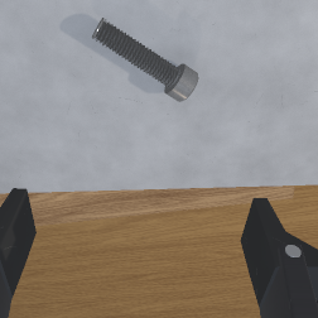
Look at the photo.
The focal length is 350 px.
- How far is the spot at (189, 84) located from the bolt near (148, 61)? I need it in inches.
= 1.6
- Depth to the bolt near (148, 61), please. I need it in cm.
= 30.3
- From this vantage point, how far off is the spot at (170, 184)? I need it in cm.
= 41.7
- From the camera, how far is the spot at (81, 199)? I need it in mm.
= 428
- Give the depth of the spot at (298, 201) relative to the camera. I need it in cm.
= 146.9
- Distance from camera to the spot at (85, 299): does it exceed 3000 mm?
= no
